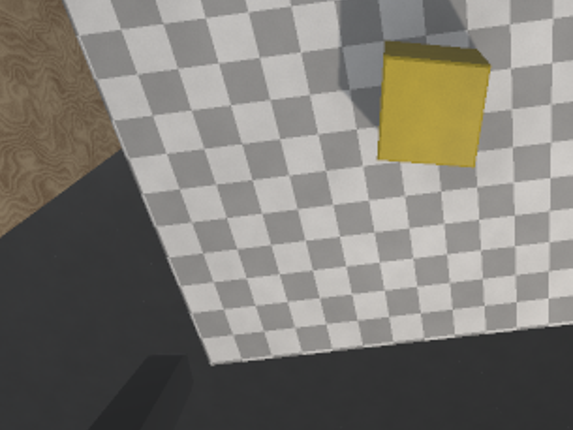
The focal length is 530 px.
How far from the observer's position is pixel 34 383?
1.663 metres

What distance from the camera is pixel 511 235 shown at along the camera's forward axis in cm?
29.2

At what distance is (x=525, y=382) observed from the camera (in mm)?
1389

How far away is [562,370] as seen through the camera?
53.17 inches

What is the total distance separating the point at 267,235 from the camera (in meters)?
0.321

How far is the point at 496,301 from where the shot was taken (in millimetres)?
313

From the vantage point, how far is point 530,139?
10.54 inches

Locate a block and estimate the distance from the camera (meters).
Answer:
(431, 104), 0.227 meters

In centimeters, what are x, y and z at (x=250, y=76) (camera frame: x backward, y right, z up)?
(-28.4, -1.4, 6.8)

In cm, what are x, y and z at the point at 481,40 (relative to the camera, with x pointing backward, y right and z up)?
(-25.3, 9.6, 8.5)

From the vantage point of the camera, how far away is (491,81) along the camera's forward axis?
260mm
